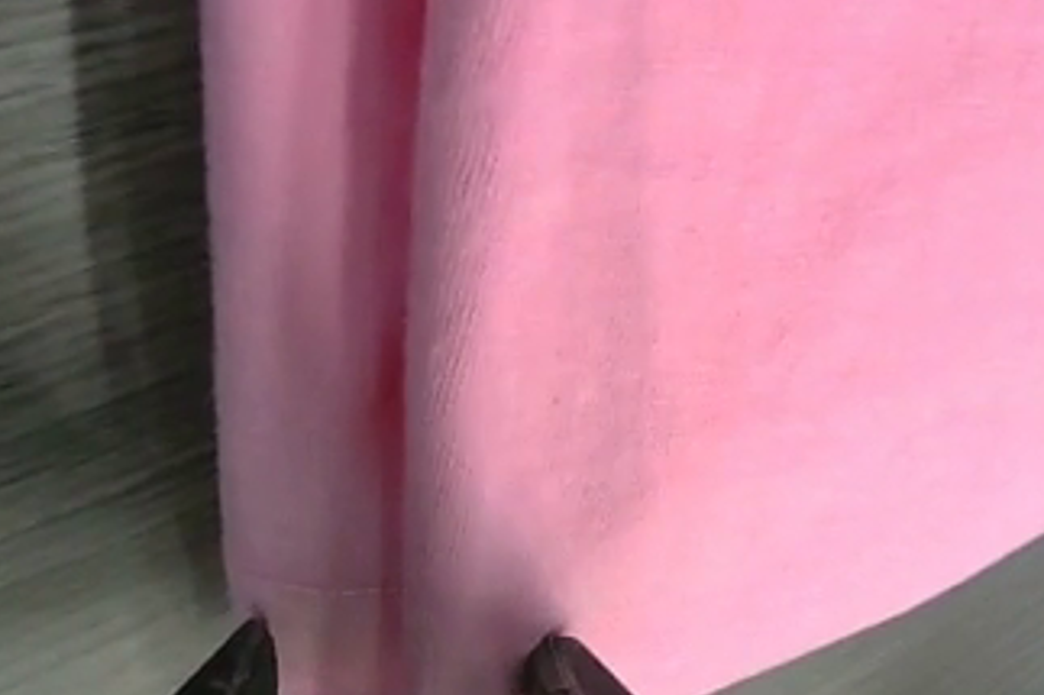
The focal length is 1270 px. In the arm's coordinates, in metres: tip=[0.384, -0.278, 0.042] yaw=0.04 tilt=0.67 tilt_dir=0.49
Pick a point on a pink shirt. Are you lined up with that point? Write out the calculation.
Pink shirt: at (787, 192)
Spot straight below the gripper: (407, 644)
Error right in the picture ≈ 0.066 m
Error up in the picture ≈ 0.038 m
Picture right, in the arm's axes = (cos(yaw), sin(yaw)) = (cos(0.04), sin(0.04)) = (0.999, 0.040)
Picture up, in the arm's axes = (-sin(yaw), cos(yaw)) = (-0.040, 0.999)
Move = error right × picture right + error up × picture up = 0.066 × (0.999, 0.040) + 0.038 × (-0.040, 0.999) = (0.064, 0.041) m
Goal = tip + move = (0.384, -0.278) + (0.064, 0.041) = (0.448, -0.237) m
Distance to move = √(0.064² + 0.041²) = 0.076 m
Lined up (within 0.02 m)? 0.076 ≥ 0.02, so no
